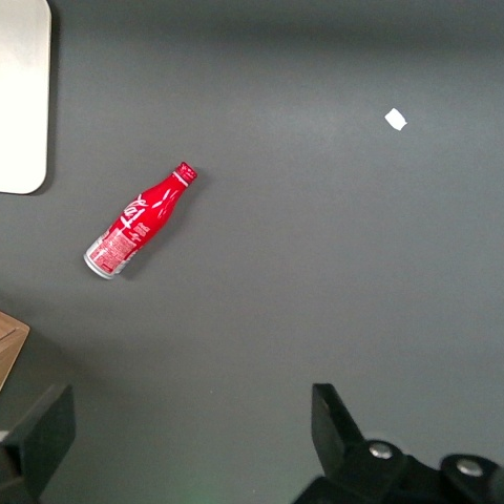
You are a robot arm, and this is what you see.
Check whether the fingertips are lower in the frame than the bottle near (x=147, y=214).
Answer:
Yes.
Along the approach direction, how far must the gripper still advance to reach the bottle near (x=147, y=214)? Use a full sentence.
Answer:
The forward distance from the fingertips along the gripper's axis to the bottle near (x=147, y=214) is 37.7 centimeters.
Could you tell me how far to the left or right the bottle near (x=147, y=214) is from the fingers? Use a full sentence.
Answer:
Laterally, the bottle near (x=147, y=214) lies away from the gripper tips by 7.8 centimeters left.
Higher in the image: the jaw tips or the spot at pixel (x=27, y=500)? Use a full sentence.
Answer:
The jaw tips are higher in the image.
